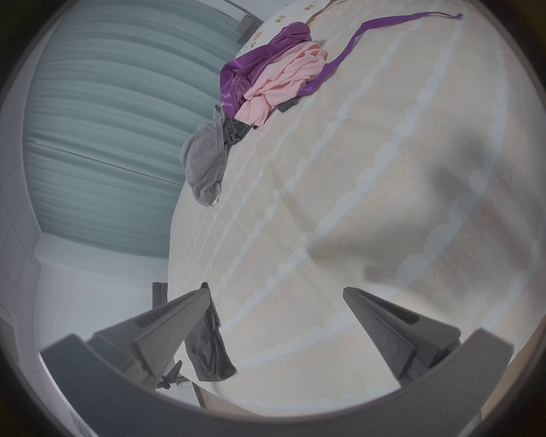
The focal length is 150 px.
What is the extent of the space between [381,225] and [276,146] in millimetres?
195

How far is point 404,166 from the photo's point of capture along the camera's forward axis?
0.09 m

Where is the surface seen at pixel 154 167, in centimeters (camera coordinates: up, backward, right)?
(53.9, -125.1, -124.7)

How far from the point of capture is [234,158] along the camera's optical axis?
1.177ft

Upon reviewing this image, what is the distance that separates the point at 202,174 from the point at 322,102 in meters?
0.33

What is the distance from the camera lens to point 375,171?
4.33 inches

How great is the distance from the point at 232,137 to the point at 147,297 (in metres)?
2.82

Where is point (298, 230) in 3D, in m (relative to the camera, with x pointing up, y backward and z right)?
(-0.013, -0.162, 0.029)

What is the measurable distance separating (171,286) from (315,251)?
104.4cm

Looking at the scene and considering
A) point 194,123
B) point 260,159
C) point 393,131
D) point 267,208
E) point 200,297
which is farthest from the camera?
point 194,123

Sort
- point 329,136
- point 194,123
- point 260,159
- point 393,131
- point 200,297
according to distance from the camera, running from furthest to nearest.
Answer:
point 194,123 → point 260,159 → point 329,136 → point 393,131 → point 200,297

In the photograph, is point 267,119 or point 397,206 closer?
point 397,206

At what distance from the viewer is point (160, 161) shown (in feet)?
4.08

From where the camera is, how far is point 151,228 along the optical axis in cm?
174.2

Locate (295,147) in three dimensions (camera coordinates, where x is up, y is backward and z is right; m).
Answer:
(0.099, -0.192, 0.032)

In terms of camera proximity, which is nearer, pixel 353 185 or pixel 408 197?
pixel 408 197

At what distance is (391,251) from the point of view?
0.09 meters

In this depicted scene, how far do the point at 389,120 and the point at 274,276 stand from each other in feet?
0.69

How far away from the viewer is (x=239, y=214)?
271 mm

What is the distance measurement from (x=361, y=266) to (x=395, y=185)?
0.234 ft

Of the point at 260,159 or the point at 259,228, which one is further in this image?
the point at 260,159

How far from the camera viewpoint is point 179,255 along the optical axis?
26.82 inches

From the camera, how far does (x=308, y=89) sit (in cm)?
18.5
